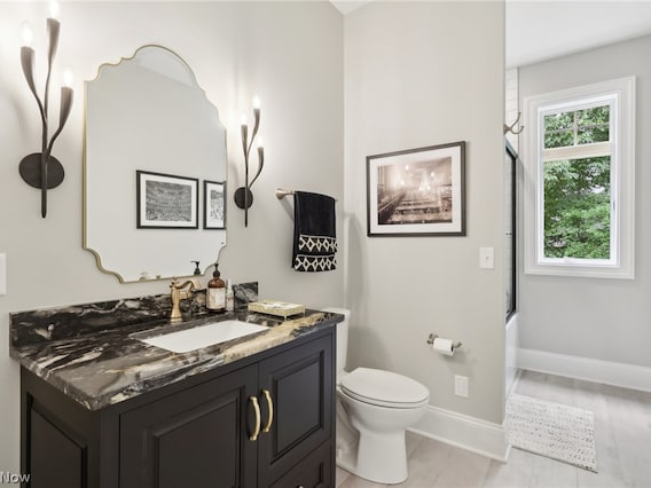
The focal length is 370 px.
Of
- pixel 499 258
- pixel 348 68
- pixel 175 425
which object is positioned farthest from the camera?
pixel 348 68

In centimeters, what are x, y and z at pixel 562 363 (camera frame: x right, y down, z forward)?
(212, 107, 325)

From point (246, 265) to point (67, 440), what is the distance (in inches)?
41.4

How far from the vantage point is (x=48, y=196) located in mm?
1181

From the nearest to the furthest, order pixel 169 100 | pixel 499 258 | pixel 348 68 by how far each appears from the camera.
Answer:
pixel 169 100
pixel 499 258
pixel 348 68

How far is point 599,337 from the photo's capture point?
311 centimetres

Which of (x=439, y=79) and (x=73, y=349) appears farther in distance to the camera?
(x=439, y=79)

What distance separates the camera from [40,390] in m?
1.03

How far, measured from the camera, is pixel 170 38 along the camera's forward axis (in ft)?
5.02

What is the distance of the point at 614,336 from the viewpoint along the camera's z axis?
3.05 meters

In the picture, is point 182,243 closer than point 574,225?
Yes

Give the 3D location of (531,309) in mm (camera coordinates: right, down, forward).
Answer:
(1922, 616, 3398)

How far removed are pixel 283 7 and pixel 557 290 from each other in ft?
10.4

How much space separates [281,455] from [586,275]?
309 centimetres

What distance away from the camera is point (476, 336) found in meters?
2.12

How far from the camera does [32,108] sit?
45.1 inches

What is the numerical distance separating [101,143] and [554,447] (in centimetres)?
274

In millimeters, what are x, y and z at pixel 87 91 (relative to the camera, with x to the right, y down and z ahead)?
(-821, -528, 1271)

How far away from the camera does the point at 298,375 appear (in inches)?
54.1

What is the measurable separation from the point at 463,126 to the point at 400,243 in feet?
2.63

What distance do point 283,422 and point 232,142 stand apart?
50.0 inches

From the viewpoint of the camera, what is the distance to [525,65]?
11.2 feet

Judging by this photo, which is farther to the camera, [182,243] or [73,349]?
[182,243]
